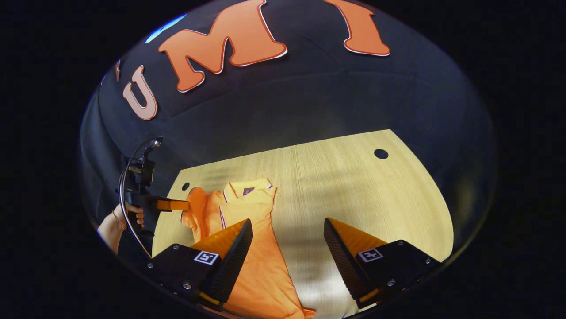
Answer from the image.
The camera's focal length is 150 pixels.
the shirt seen at [257, 248] depth (from camera): 28 cm
the spot at pixel [273, 70] to the shirt seen at [257, 248] dist: 52 cm
depth of the spot at pixel [225, 151]: 59 cm
depth of the spot at pixel [193, 88]: 32 cm
nearer to lens (the spot at pixel [227, 92] / the spot at pixel [273, 70]): the spot at pixel [273, 70]
the spot at pixel [358, 69] depth value: 28 cm
the spot at pixel [181, 158] camera depth: 61 cm
the spot at pixel [280, 248] depth value: 28 cm
